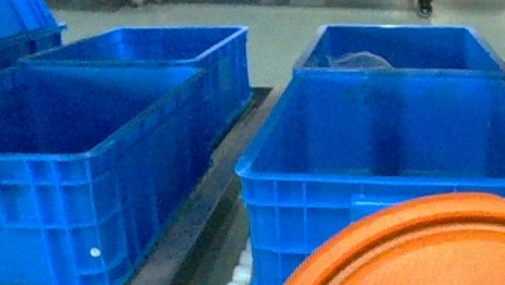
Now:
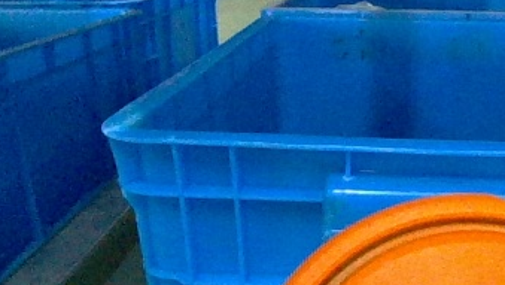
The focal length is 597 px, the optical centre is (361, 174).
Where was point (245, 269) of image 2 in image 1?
[307, 244]
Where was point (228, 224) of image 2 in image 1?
[299, 219]
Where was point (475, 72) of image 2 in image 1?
[446, 113]
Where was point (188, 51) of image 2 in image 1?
[228, 88]
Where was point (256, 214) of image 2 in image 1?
[314, 214]
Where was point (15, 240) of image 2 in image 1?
[147, 232]
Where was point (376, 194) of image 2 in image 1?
[375, 204]
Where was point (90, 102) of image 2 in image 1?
[178, 136]
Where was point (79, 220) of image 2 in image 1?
[182, 219]
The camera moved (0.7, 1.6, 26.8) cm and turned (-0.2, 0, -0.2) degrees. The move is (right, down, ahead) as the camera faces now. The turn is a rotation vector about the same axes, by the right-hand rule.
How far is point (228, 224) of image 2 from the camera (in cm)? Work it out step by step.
Match in image 1: (299, 219)
Lens distortion: small
Corrected for the turn = (299, 219) rotated by (0.2, 0, 0.2) degrees = (299, 217)
Shift in x = 299 − 228 = 71 px
Pixels from centre = 299 − 361 = -62 px
Depth = (focal length × move right − pixels from centre × move ahead) / shift = (597 × 0.7 − (-62) × 26.8) / 71 = (417.9 − (-1661.6)) / 71 = 2079.5 / 71 = 29.3 cm
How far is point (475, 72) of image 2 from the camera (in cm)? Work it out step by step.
Match in image 1: (446, 113)
Lens distortion: small
Corrected for the turn = (446, 113) rotated by (0.2, 0, 0.2) degrees = (446, 111)
Shift in y = 111 − 72 = 39 px
Pixels from centre = 111 − 174 = -63 px
Depth = (focal length × move down − pixels from centre × move ahead) / shift = (597 × 1.6 − (-63) × 26.8) / 39 = (955.2 − (-1688.4)) / 39 = 2643.6 / 39 = 67.8 cm
